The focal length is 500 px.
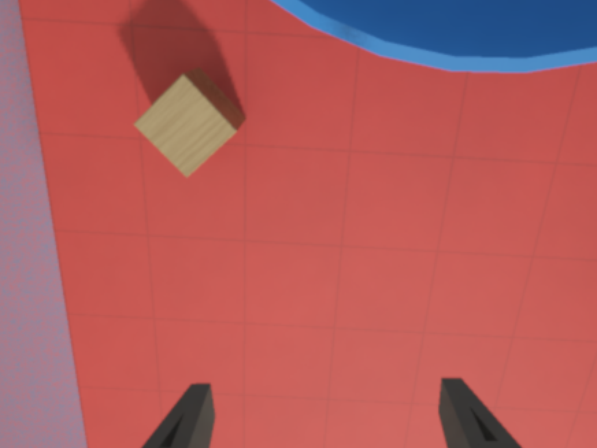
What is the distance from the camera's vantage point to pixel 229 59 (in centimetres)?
18.1

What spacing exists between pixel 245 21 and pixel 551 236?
0.473ft

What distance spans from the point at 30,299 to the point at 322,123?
4.095 ft

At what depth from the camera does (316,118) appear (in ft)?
0.614

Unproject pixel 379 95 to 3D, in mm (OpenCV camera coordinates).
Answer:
(30, -47, 183)

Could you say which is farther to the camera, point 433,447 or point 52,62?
point 433,447

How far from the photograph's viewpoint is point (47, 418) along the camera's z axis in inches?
53.77

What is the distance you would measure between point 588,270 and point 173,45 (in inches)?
7.31

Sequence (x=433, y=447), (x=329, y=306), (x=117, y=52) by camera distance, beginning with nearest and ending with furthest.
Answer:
(x=117, y=52), (x=329, y=306), (x=433, y=447)

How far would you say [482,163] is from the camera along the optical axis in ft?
0.627

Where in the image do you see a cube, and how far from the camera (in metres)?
[191,121], 0.165 metres

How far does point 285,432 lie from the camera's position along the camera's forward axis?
9.58 inches

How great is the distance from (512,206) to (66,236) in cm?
18.0

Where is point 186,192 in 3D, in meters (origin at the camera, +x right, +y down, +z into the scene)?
(-0.044, -0.012, 0.199)

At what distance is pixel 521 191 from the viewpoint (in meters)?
0.194

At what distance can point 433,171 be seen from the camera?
0.193m

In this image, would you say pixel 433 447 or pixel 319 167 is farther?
pixel 433 447

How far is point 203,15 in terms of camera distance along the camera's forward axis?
0.176 meters
